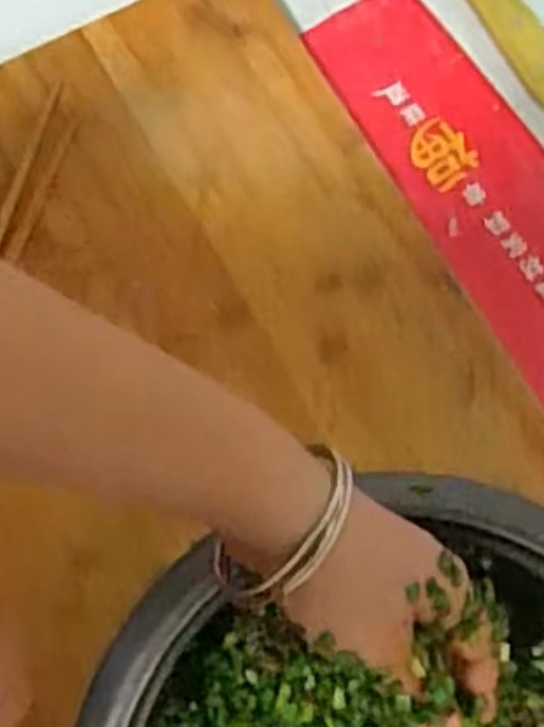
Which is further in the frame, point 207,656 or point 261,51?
point 261,51

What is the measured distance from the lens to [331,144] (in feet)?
1.915

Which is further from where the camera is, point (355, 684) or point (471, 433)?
point (471, 433)

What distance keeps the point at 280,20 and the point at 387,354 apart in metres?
0.219

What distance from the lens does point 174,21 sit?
23.42 inches

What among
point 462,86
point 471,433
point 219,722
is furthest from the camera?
point 462,86

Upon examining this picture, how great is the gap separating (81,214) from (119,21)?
12.1 centimetres

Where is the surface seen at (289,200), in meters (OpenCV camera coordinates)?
(0.010, -0.092, 0.573)

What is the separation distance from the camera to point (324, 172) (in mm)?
578

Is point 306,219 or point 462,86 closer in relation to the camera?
point 306,219

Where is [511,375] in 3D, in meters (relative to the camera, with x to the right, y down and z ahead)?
(0.130, 0.006, 0.563)

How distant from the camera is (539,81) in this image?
0.625 meters

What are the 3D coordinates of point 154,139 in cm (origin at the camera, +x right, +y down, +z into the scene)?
(-6.7, -12.8, 57.9)

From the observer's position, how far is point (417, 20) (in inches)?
25.37

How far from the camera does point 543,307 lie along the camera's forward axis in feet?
1.984

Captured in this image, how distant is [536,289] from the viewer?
60.6cm

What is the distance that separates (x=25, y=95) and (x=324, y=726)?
37.3 centimetres

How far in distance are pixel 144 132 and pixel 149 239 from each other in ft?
0.209

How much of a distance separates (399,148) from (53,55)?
214 millimetres

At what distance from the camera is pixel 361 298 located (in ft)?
1.861

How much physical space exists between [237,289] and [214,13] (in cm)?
17.2

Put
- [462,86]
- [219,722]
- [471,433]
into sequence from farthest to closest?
[462,86], [471,433], [219,722]

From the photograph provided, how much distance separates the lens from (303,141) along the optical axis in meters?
0.583
